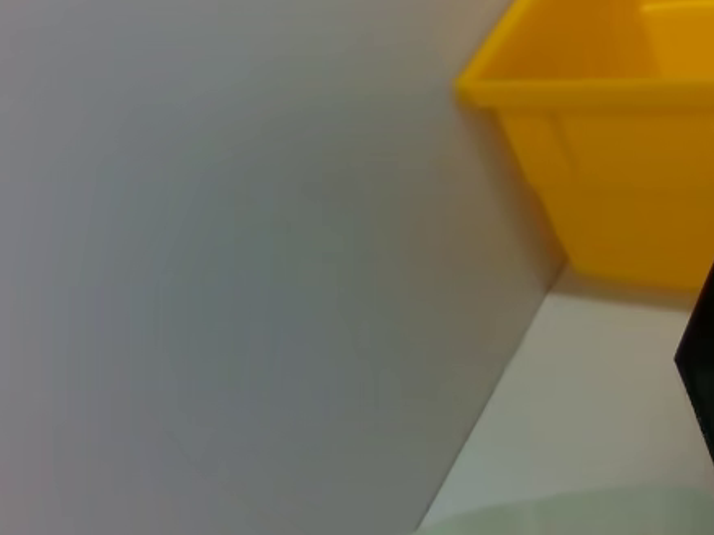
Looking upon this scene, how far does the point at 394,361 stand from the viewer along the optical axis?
0.365 m

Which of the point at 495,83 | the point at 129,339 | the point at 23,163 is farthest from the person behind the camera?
the point at 495,83

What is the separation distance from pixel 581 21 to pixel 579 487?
189 millimetres

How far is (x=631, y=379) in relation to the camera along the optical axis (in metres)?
0.397

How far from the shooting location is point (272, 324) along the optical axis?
313 mm

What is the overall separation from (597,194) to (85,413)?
21.7 centimetres

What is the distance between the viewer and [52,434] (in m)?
0.255

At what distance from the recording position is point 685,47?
1.508 feet

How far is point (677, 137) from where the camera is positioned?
13.39 inches

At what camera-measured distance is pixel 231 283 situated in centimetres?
29.8

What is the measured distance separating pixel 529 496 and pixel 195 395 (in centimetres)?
15.0

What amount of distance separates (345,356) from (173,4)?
135 millimetres

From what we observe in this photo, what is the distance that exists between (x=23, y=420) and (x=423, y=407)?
6.87 inches

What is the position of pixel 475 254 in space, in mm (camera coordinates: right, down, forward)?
(47, -5, 399)

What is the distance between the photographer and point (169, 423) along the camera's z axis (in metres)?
0.285

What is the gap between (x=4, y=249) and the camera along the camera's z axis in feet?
0.783

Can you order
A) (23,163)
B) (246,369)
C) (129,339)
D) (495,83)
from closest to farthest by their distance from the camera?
1. (23,163)
2. (129,339)
3. (246,369)
4. (495,83)

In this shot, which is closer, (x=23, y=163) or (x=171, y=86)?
(x=23, y=163)

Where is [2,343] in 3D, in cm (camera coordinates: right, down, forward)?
(-8.7, 1.9, 24.1)

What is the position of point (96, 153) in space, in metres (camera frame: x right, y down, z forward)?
(-0.068, -0.030, 0.256)

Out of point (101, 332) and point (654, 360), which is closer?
point (101, 332)

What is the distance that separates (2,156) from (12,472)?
3.11 inches
